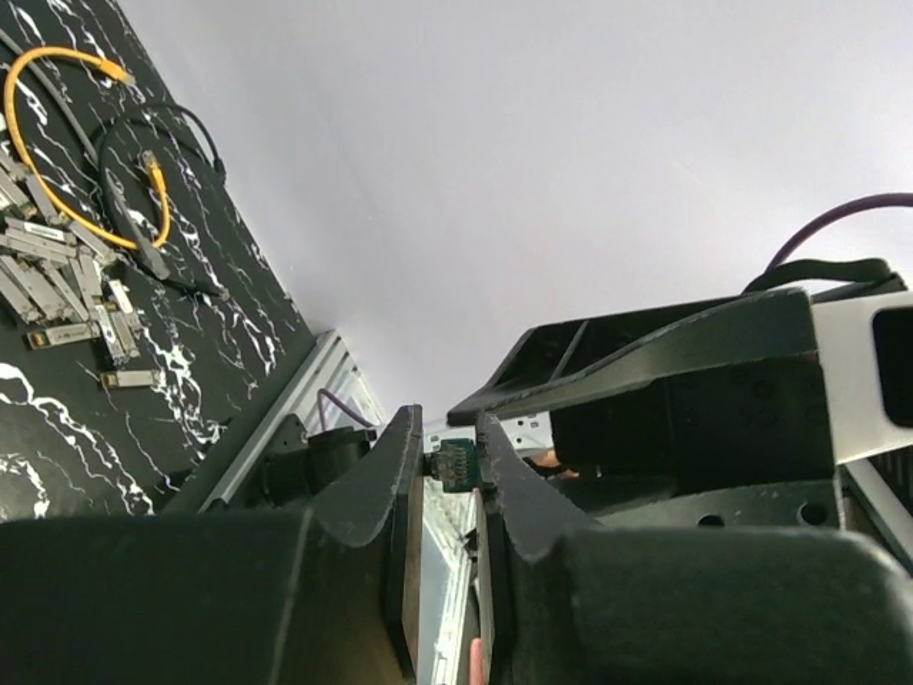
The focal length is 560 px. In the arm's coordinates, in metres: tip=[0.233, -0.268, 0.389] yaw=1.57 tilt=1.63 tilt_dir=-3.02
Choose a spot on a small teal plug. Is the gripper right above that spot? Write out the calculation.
Small teal plug: pixel (457, 465)
Going straight down, the gripper lands: left of the image
Error right in the image ≈ 0.003 m
Error up in the image ≈ -0.013 m
Image right, in the arm's axes = (cos(yaw), sin(yaw)) = (cos(1.57), sin(1.57)) = (0.001, 1.000)
Image up, in the arm's axes = (-sin(yaw), cos(yaw)) = (-1.000, 0.001)
Move = error right × image right + error up × image up = 0.003 × (0.001, 1.000) + (-0.013) × (-1.000, 0.001) = (0.013, 0.003) m
New position = tip + move = (0.233, -0.268) + (0.013, 0.003) = (0.246, -0.265) m
Distance to move = √(0.013² + 0.003²) = 0.013 m
Lined up (within 0.02 m)? 0.013 < 0.02, so yes
